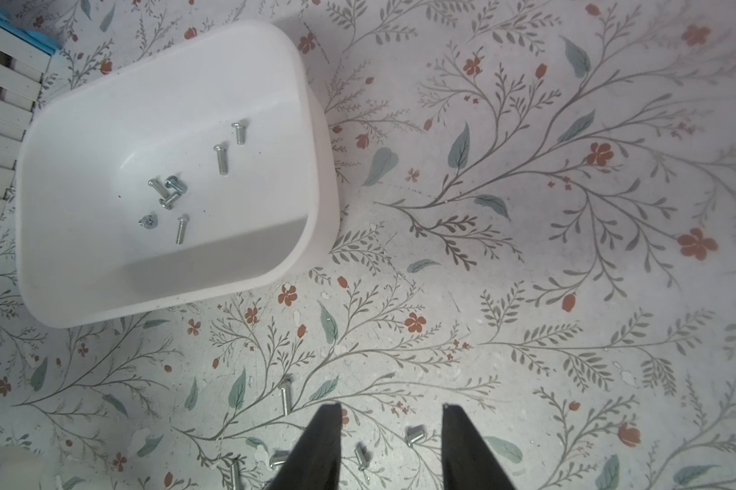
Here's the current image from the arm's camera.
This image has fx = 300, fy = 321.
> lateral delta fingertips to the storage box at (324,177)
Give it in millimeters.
Left 43 millimeters
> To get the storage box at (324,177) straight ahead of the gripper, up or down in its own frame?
Up
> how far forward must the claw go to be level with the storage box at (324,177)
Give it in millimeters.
127 millimeters
